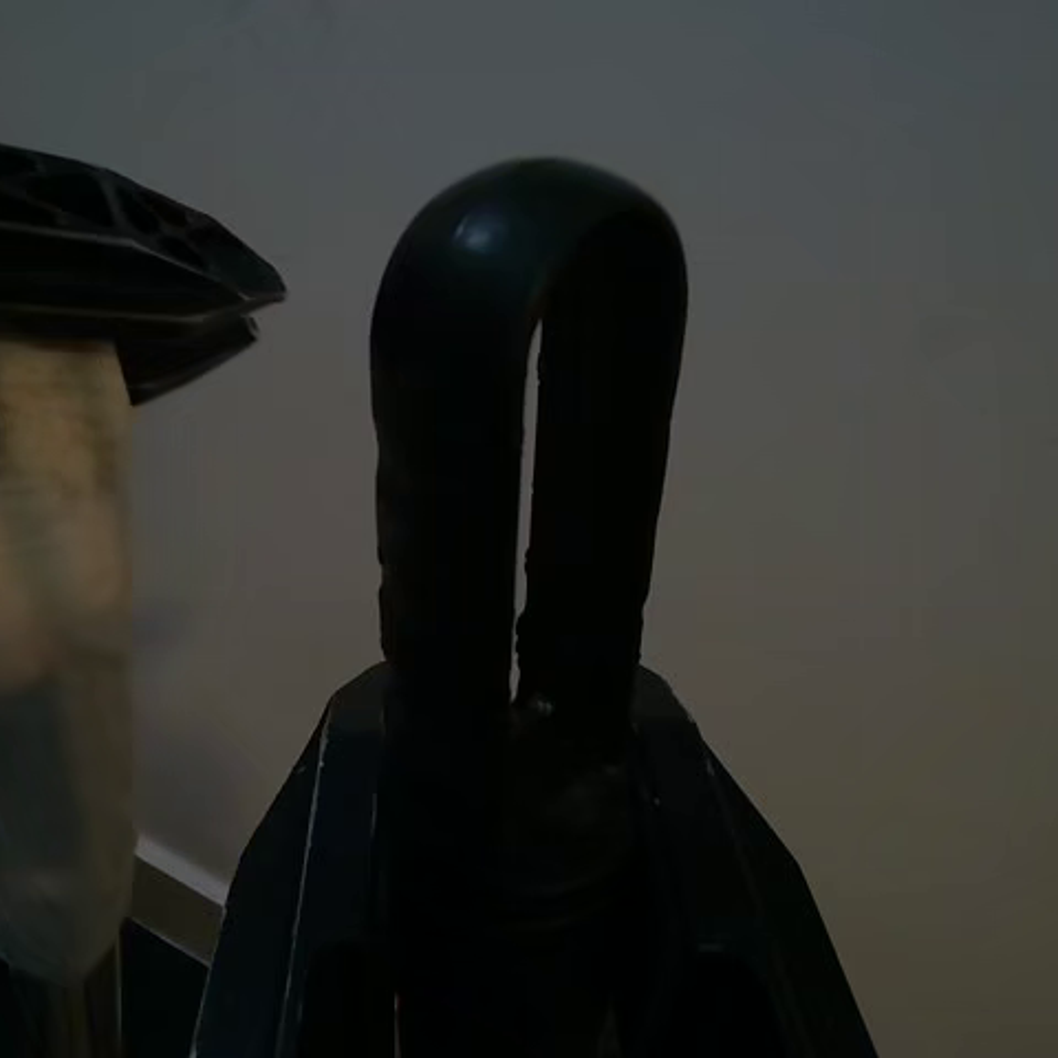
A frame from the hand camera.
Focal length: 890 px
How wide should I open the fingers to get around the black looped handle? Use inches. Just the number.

0.9

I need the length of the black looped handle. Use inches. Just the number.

1.7

